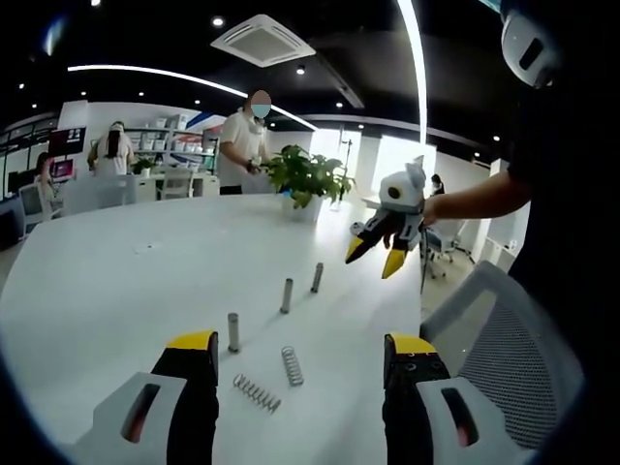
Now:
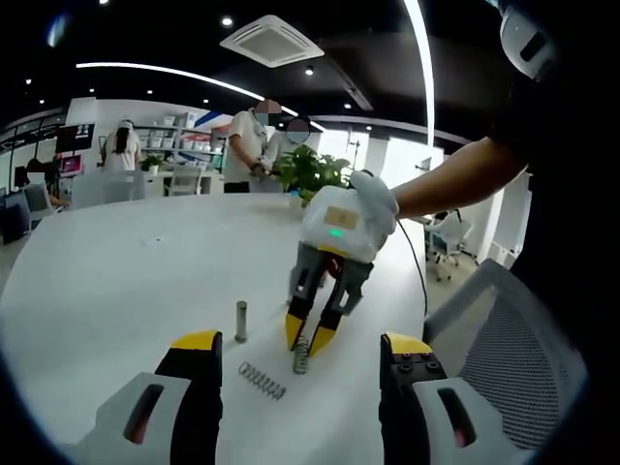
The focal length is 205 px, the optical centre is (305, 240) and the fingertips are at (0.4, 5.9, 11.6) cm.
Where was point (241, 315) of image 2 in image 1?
[233, 327]
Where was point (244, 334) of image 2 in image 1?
[237, 345]
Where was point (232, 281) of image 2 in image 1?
[226, 290]
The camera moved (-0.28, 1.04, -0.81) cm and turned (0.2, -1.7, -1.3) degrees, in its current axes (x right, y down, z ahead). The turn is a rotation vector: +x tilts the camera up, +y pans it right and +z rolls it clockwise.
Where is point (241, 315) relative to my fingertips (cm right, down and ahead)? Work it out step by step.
In image 1: (233, 327)
Lens distortion: too large to triangulate
Depth ~ 20.7 cm
Right of the camera ~ -7.0 cm
Down from the camera ~ 8.2 cm
From the fingertips = (right, down, depth) - fingertips = (-7.0, 8.2, 20.7) - (0.4, 5.9, 11.6) = (-7.4, 2.3, 9.1) cm
Between the fingers? no
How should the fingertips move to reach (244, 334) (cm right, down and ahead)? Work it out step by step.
In image 1: (237, 345)
Lens distortion: too large to triangulate
Depth ~ 22.1 cm
Right of the camera ~ -7.3 cm
Down from the camera ~ 11.3 cm
From the fingertips = (right, down, depth) - fingertips = (-7.3, 11.3, 22.1) - (0.4, 5.9, 11.6) = (-7.7, 5.4, 10.5) cm
Between the fingers? no
